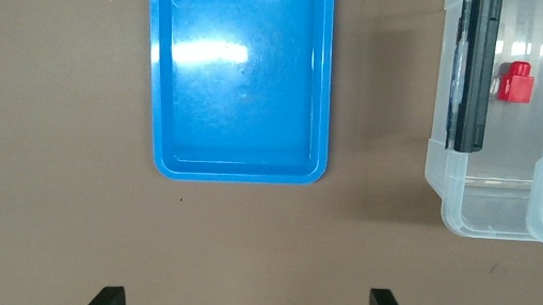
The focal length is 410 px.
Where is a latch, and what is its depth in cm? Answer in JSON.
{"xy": [479, 70], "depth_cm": 45.3}
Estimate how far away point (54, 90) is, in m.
0.651
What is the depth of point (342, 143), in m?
0.647
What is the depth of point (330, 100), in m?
0.614
